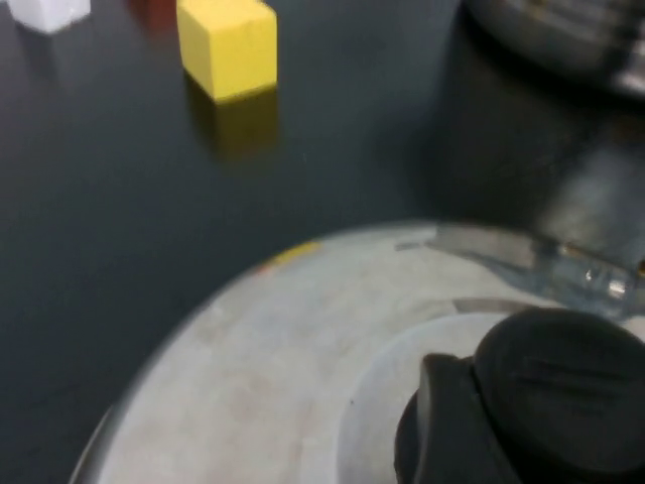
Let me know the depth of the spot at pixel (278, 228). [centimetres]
24.9 centimetres.
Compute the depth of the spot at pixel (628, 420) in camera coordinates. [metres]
0.089 metres.
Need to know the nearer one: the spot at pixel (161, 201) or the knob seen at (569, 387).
The knob seen at (569, 387).
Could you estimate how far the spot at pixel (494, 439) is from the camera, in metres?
0.082 metres.
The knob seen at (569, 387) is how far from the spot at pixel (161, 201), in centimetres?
20.0 centimetres.
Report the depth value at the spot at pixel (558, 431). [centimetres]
8.7 centimetres.
